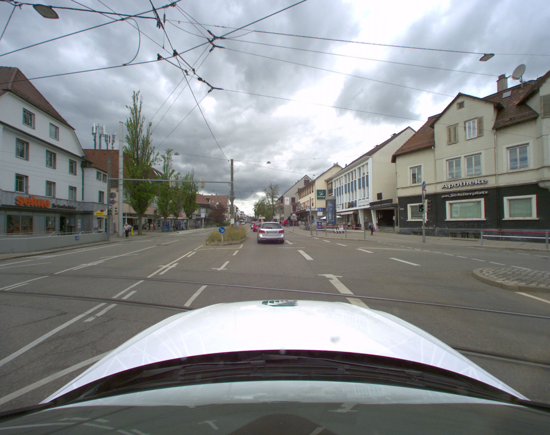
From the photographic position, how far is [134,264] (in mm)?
7629

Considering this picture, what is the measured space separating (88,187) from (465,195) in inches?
1587

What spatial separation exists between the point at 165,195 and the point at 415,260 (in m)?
39.0

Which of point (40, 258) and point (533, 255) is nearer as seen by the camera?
point (533, 255)

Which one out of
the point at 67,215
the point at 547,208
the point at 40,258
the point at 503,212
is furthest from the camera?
the point at 67,215

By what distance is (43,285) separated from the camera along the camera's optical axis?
5.42 meters

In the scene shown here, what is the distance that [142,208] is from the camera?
95.2ft

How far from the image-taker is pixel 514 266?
6.07 meters

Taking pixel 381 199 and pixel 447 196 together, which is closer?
pixel 447 196

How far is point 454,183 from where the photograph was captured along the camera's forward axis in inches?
767

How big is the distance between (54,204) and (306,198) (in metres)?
44.2

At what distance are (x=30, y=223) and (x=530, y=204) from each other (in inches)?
1632

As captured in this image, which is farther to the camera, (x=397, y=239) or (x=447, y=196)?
(x=447, y=196)

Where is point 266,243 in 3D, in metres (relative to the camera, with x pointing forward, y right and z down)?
(14.19, -0.56, 1.68)

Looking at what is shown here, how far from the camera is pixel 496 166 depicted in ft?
56.9

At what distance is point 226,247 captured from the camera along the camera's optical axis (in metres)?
12.1

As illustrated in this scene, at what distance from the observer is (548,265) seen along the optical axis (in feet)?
22.9

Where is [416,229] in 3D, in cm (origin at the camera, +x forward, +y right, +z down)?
(2233, 1463, 126)

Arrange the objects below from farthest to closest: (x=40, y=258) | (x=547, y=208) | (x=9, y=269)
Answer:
1. (x=547, y=208)
2. (x=40, y=258)
3. (x=9, y=269)

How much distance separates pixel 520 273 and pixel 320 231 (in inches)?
952

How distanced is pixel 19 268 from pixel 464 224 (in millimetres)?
28002

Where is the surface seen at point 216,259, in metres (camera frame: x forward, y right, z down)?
(8.43, -2.26, 1.59)

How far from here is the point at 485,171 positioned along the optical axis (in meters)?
17.9
